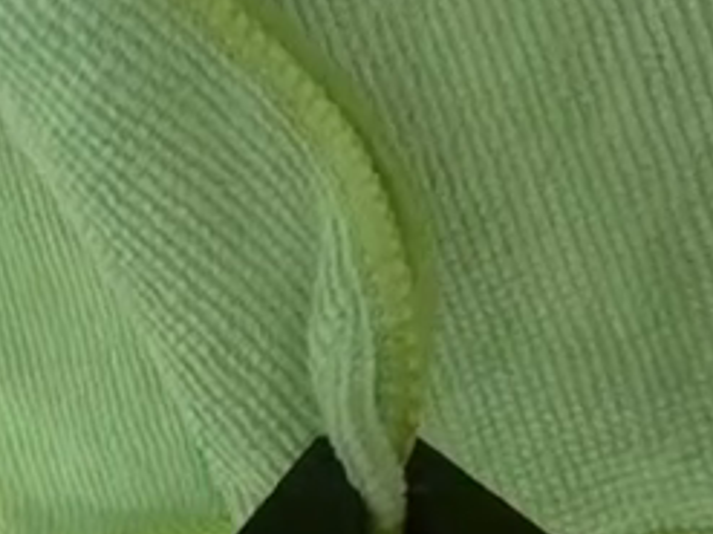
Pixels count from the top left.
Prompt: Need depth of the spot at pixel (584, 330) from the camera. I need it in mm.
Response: About 127 millimeters from the camera.

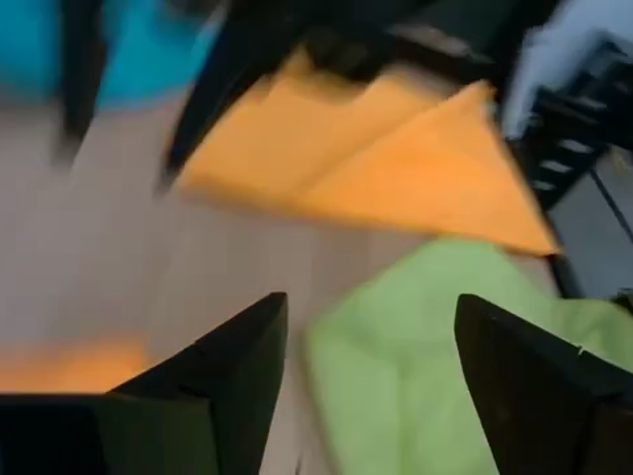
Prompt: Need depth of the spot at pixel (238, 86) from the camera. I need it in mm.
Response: About 184 millimeters from the camera.

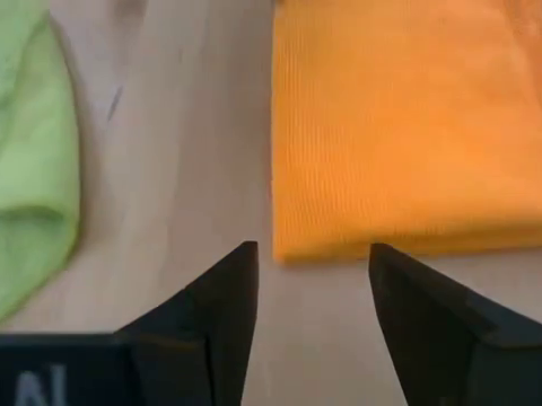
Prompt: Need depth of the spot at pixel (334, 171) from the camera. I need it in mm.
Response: About 168 millimeters from the camera.

